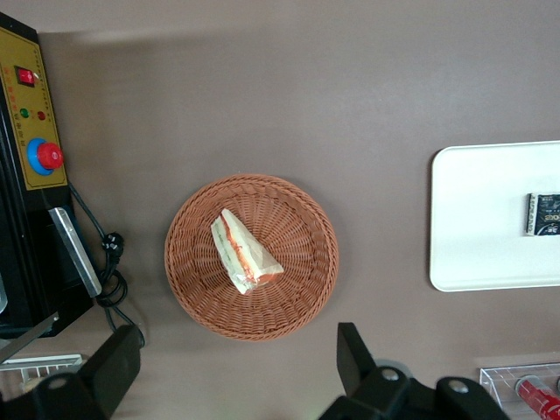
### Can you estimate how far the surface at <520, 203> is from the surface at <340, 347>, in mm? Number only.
616

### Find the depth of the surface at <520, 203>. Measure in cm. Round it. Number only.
60

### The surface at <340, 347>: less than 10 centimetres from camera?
no

